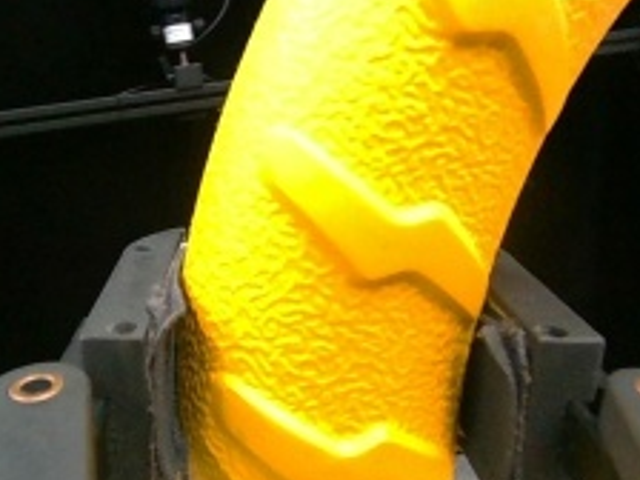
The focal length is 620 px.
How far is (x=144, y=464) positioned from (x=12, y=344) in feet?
3.821

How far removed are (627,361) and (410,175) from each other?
1.559 m

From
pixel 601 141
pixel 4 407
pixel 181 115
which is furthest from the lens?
pixel 601 141

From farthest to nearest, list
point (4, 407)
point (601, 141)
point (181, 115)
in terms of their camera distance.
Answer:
point (601, 141)
point (181, 115)
point (4, 407)

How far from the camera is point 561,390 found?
0.253ft

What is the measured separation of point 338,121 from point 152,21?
1035 mm

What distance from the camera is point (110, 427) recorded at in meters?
0.073

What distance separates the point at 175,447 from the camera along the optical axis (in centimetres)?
8.2

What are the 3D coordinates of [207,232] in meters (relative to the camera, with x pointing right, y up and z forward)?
(-0.015, 0.001, 0.080)

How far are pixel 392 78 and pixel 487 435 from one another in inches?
1.87

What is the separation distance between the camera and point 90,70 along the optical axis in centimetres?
102.9

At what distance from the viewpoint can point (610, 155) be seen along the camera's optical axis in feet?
4.304

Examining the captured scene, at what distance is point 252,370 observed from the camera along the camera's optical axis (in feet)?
0.253

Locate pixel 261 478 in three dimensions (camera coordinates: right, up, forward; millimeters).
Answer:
(-8, -31, 80)

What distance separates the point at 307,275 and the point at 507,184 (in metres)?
0.027

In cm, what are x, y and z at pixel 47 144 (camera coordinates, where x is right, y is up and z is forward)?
(-46.7, 16.4, 102.2)

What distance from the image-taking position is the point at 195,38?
1026 millimetres

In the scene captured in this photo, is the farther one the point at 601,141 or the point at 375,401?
the point at 601,141

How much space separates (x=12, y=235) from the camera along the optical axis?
1.046 m

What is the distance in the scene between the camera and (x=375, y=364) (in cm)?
7.7

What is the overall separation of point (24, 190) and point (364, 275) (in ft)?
3.584

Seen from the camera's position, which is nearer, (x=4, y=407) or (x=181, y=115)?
(x=4, y=407)

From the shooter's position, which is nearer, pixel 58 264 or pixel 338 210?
pixel 338 210
